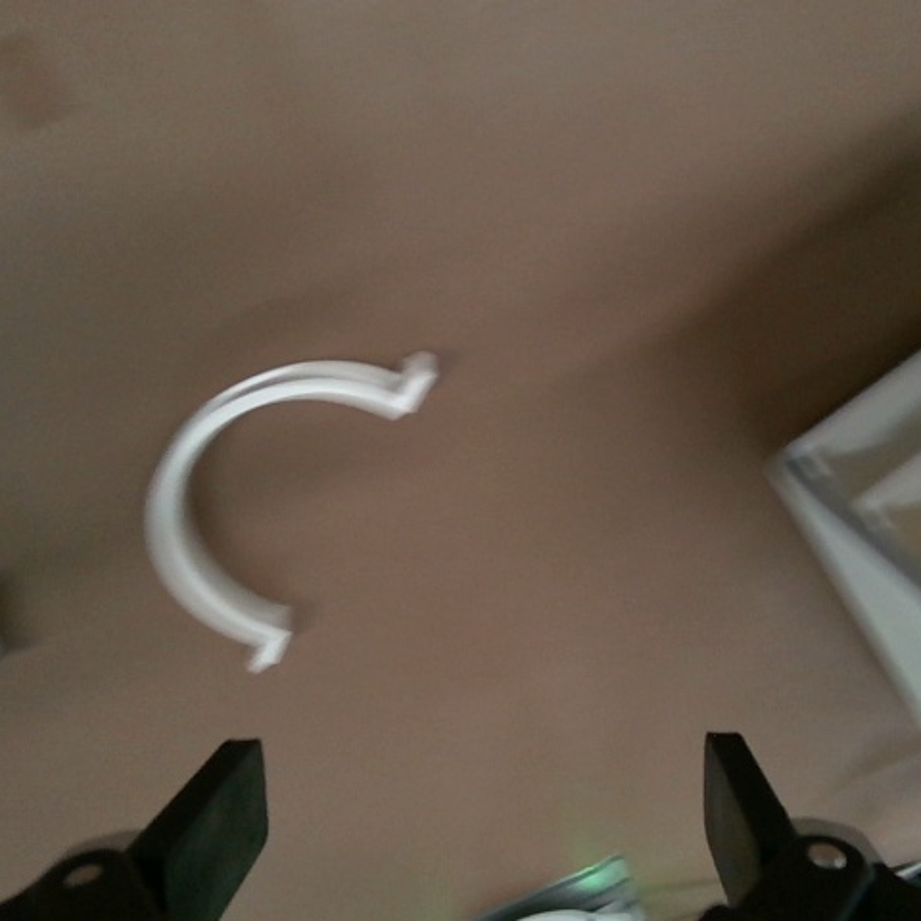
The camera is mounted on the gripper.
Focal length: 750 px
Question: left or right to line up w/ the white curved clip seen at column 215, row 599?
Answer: Left.

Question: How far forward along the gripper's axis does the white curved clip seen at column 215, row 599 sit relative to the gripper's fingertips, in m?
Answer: About 0.229m.

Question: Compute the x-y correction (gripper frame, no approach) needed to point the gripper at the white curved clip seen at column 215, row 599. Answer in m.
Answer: 0.160m to the left and 0.028m down.

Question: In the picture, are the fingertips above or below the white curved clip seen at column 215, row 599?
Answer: Below.

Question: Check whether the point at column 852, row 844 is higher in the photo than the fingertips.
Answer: No.

